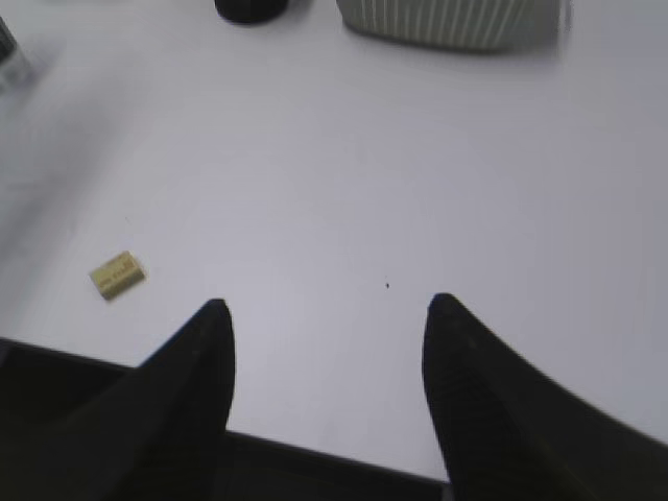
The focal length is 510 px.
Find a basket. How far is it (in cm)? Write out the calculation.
Location: (448, 21)
Opposite edges: (349, 25), (526, 25)
Size in pixels = 526 - 349 = 177 px
True size ≈ 15.6 cm
Distance from the camera = focal length · true size / size in pixels = 510 · 15.6 / 177 = 44.9 cm
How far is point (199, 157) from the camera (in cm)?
42.1
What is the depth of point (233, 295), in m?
0.36
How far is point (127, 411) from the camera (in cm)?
7.4
